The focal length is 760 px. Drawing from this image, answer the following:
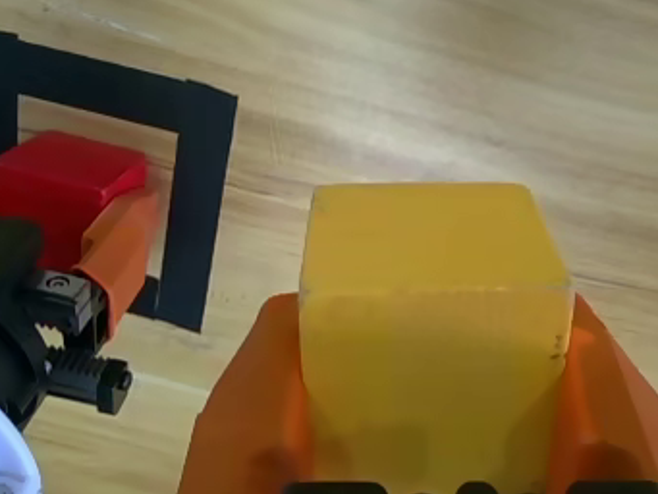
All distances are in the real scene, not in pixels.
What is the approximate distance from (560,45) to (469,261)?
0.529 feet

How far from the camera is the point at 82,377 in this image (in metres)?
0.227

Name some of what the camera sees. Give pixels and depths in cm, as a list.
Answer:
- yellow cube [435,294]: 10.9 cm

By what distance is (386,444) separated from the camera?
0.122 metres

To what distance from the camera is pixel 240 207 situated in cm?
29.4

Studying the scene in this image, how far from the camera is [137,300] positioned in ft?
1.047

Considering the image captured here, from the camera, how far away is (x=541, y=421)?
0.118 m

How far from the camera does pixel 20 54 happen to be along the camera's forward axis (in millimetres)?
286

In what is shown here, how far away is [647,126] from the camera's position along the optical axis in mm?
254

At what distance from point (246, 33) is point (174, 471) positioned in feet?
0.661

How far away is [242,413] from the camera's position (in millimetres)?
108

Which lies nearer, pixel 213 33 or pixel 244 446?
pixel 244 446

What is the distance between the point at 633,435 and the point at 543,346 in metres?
0.020

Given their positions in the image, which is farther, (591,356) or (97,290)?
(97,290)

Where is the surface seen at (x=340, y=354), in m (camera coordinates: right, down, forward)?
(0.002, 0.016, 0.115)

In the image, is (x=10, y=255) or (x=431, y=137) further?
(x=431, y=137)

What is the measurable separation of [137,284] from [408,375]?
6.59 inches

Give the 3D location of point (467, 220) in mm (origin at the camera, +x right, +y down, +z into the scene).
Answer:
(24, -4, 127)
